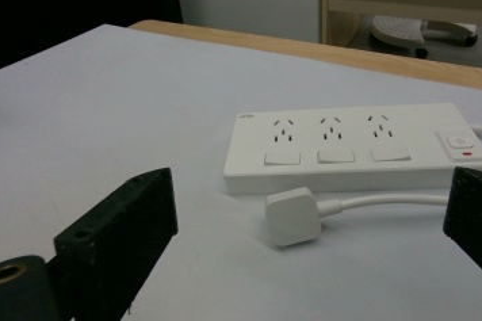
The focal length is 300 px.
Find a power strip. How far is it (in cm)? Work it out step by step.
Location: (389, 148)
Edge pixels: (228, 153), (481, 144)
Span in the image = sqrt((481 - 228)^2 + (153 - 144)^2) = 253 px
Physical span ≈ 20.9 cm
Distance from the camera = focal length * physical span / span in the image = 300 * 20.9 / 253 = 24.8 cm
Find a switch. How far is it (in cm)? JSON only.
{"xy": [329, 156], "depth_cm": 24.0}
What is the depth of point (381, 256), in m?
0.202
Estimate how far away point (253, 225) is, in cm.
22.8
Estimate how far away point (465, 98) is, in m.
0.325
